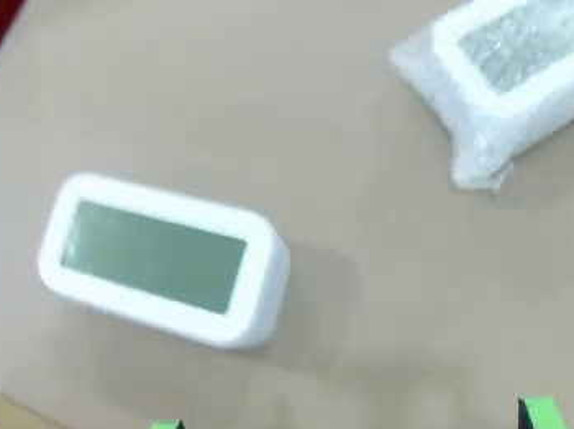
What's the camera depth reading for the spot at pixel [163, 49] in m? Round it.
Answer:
approx. 0.41 meters
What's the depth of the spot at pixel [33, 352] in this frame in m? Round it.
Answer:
approx. 0.37 meters
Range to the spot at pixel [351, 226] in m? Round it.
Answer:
approx. 0.34 meters
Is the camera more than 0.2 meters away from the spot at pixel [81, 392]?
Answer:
yes
